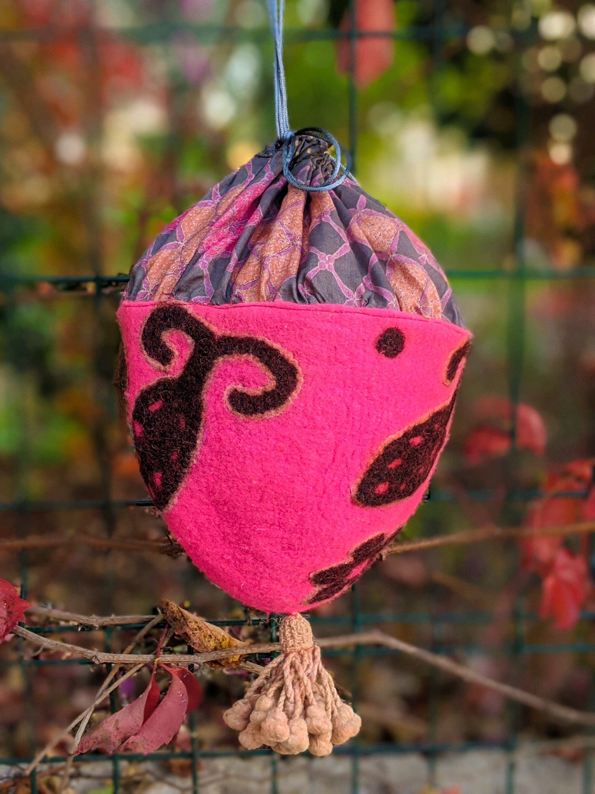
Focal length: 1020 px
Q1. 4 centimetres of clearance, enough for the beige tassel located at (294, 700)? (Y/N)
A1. N

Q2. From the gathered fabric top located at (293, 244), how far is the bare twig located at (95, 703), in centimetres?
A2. 29.3 centimetres

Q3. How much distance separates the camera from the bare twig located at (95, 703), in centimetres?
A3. 60.3 centimetres

